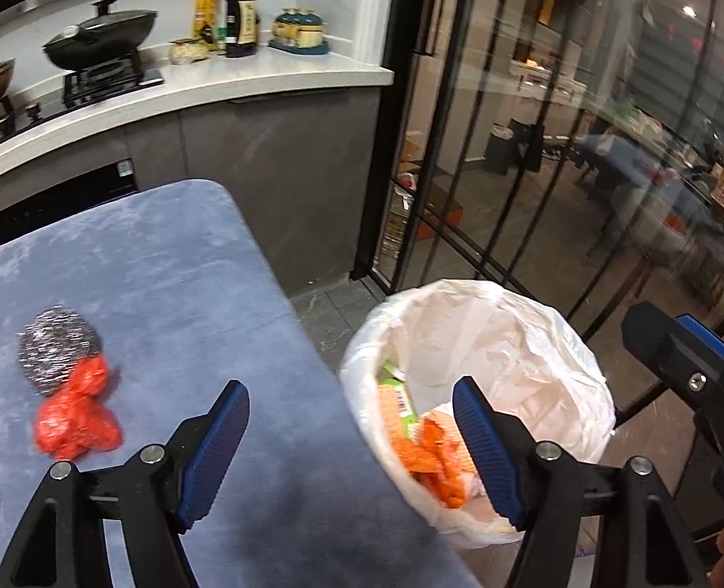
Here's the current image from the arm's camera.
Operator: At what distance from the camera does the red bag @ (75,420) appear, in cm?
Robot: The red bag @ (75,420) sits about 15.9 cm away.
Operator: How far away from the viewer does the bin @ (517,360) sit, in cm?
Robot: 36.9 cm from the camera.
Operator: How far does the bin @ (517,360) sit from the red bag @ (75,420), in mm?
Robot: Around 421 mm.
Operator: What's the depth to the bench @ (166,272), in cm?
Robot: Around 30.2 cm.
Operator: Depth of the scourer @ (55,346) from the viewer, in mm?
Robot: Roughly 190 mm from the viewpoint.
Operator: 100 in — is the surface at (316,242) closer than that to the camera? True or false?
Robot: true
